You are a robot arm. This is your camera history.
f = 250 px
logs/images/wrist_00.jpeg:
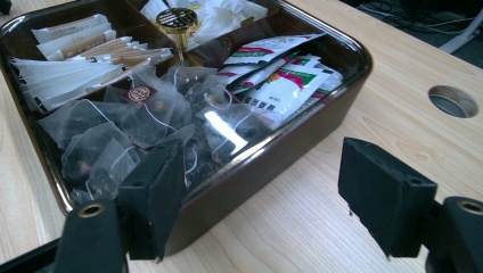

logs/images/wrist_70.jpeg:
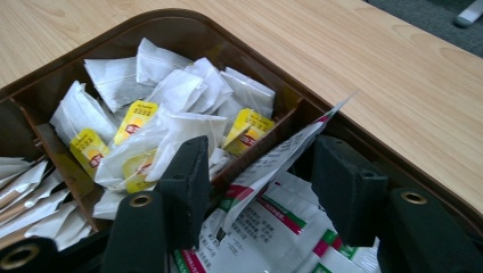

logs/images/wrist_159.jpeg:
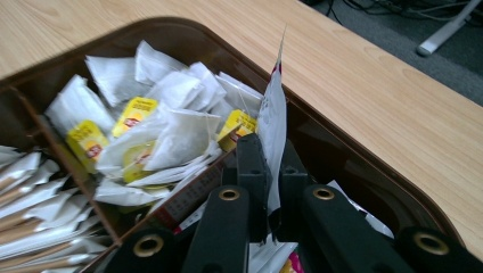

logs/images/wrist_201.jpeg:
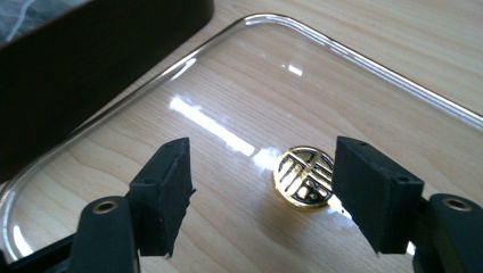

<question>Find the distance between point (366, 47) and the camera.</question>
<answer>211 mm</answer>
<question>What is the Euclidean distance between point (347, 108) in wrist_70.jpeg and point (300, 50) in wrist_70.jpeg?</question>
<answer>76 mm</answer>
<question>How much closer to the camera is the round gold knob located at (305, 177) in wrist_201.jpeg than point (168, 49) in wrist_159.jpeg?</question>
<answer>60 mm</answer>
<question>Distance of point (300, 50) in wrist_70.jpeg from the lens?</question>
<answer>240 mm</answer>
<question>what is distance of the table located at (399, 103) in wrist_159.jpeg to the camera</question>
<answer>245 mm</answer>
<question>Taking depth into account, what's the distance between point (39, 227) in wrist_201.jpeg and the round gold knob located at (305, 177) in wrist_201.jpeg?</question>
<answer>149 mm</answer>
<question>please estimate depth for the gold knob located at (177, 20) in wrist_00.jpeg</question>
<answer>195 mm</answer>
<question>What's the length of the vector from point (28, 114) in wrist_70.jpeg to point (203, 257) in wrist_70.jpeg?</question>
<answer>136 mm</answer>
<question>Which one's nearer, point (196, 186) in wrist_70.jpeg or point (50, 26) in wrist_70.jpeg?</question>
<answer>point (196, 186) in wrist_70.jpeg</answer>
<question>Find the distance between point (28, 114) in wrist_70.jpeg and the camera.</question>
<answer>150 mm</answer>
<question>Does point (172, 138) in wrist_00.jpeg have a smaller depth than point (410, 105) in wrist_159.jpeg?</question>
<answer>yes</answer>
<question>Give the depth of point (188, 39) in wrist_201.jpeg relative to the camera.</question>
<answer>211 mm</answer>
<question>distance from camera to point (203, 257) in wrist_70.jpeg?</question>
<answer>127 mm</answer>
